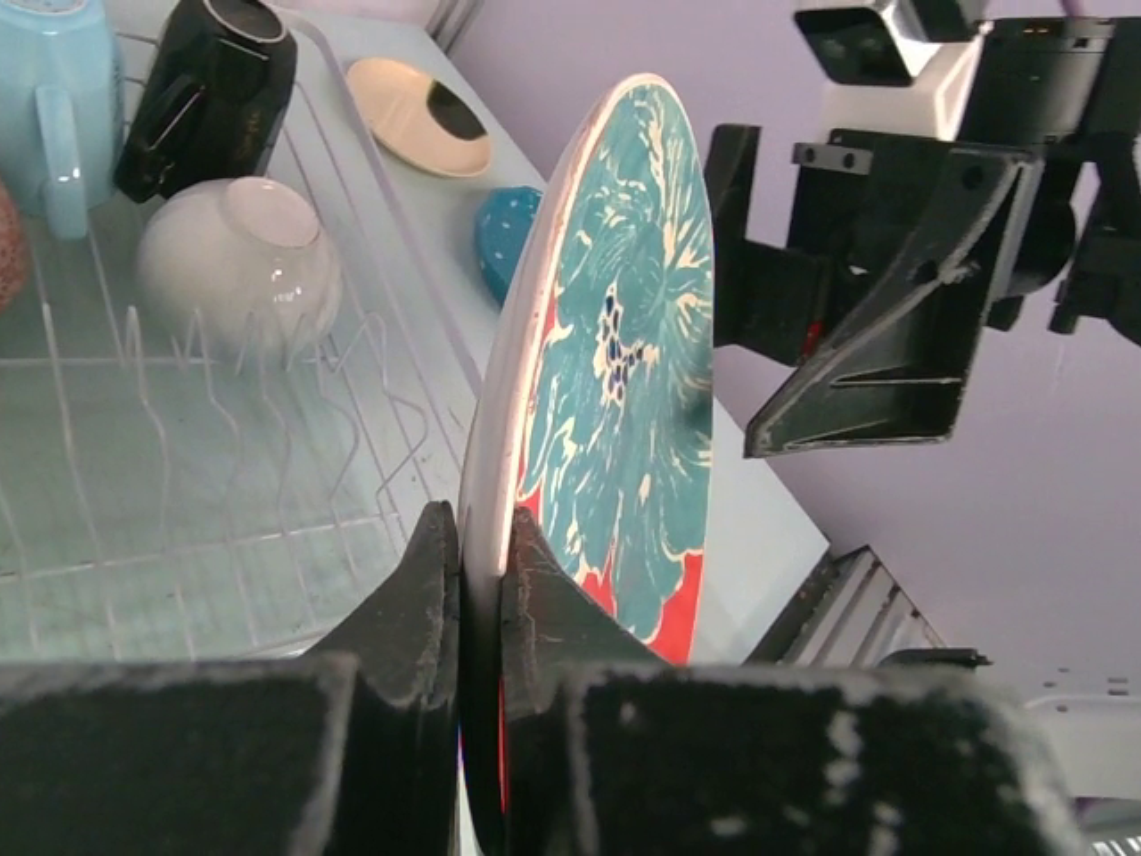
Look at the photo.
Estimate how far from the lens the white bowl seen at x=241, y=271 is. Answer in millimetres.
414 millimetres.
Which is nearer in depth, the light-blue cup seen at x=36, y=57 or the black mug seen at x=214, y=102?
The light-blue cup.
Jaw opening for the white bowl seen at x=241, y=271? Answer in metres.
0.11 metres.
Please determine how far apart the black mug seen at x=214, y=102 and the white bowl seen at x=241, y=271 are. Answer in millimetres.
101 millimetres.
